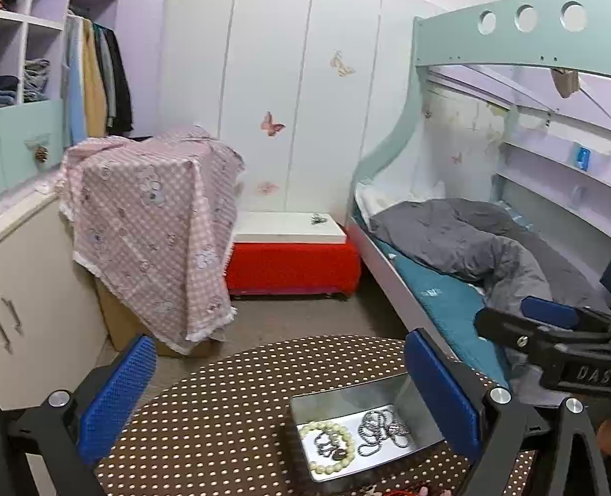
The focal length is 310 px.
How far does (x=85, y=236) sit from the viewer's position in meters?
0.831

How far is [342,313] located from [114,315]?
112.6cm

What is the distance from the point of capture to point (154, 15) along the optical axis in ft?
3.395

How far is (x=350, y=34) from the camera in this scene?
1.351 m

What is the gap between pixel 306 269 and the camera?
5.079ft

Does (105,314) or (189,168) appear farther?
(105,314)

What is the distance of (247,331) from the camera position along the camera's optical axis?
4.609 feet

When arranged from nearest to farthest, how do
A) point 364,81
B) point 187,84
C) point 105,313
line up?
1. point 105,313
2. point 187,84
3. point 364,81

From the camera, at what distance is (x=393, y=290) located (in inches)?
50.36

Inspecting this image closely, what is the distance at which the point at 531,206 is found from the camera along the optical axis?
5.396ft

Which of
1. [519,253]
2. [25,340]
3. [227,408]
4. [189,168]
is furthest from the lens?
[519,253]

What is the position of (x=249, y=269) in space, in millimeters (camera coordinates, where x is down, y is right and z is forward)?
(103, -272, 1474)

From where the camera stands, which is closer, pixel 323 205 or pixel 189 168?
pixel 189 168

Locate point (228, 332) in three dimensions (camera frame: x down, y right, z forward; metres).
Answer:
(0.396, -0.358, 1.377)

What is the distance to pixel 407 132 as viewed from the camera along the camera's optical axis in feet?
5.390

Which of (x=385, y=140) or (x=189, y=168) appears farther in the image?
(x=385, y=140)

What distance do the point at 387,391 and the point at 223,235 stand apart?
1100mm

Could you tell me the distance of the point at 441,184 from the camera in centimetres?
185.4

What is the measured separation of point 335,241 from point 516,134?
1555mm

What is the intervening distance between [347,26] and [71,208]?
5.084 feet

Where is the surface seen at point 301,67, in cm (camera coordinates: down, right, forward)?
(-93.3, -0.7, 140.2)

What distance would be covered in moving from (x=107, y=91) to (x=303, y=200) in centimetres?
118.8

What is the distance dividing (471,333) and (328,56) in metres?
1.445
